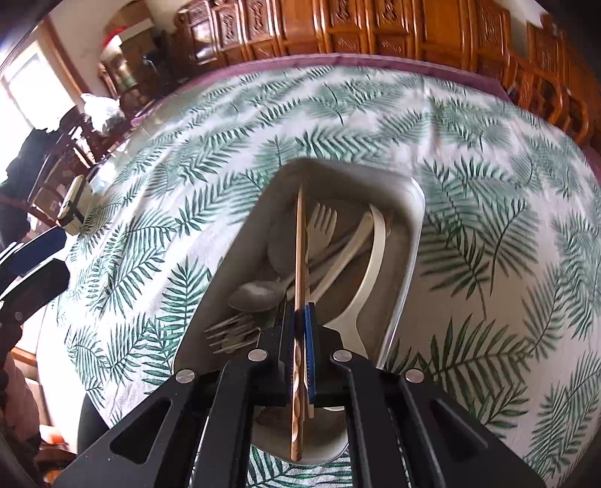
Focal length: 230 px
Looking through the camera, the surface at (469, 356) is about 13.3 cm away.
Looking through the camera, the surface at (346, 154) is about 25.4 cm away.
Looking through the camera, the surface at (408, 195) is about 16.0 cm away.
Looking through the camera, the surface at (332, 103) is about 32.6 cm away.
